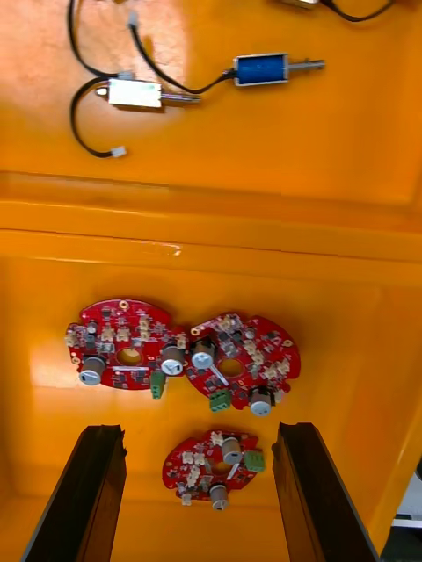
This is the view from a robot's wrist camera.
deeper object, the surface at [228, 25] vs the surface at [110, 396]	The surface at [110, 396].
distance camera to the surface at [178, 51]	20.3 cm.
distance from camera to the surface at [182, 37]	20.0 cm.
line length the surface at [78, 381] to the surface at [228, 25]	27.4 cm.
